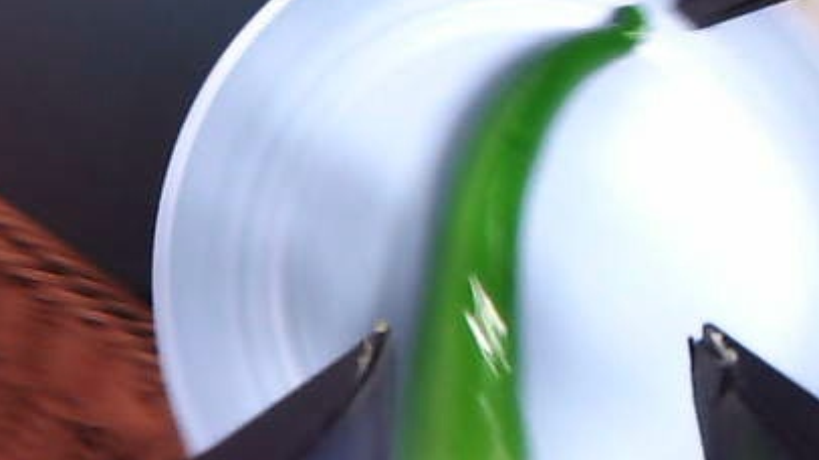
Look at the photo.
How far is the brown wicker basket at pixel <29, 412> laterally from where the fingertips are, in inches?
left: 6.4 inches
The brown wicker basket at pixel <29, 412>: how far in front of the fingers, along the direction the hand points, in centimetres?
roughly 13.0 centimetres
